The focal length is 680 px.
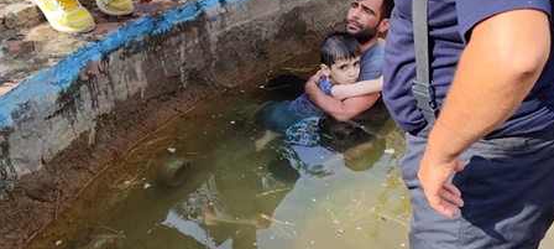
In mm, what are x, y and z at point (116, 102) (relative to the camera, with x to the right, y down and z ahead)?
(-873, -121, 3660)

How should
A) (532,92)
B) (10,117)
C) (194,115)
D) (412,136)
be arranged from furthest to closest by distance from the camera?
(194,115) → (10,117) → (412,136) → (532,92)

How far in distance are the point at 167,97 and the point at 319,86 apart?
981 millimetres

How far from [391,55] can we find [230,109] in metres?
2.65

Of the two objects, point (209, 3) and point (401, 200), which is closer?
point (401, 200)

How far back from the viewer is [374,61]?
4349 millimetres

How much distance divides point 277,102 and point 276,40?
690mm

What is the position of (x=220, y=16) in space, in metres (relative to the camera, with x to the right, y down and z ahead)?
(-0.36, -0.69, 4.37)

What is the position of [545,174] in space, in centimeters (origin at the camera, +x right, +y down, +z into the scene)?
(65, 12, 166)

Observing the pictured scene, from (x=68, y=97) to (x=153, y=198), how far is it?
65 centimetres

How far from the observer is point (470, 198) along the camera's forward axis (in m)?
1.67

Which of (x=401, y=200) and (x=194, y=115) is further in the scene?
(x=194, y=115)

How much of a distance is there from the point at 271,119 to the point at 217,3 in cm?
83

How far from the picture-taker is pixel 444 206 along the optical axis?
160 centimetres

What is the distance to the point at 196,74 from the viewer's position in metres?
4.27

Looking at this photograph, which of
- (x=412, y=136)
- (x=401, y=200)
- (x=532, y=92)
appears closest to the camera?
(x=532, y=92)

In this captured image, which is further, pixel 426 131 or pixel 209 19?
pixel 209 19

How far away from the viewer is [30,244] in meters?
2.98

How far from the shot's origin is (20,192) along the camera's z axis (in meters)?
2.99

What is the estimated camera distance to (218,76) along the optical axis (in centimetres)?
447

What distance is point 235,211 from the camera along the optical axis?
3.37 meters

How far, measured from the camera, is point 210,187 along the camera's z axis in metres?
3.54

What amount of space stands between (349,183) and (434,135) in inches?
84.5
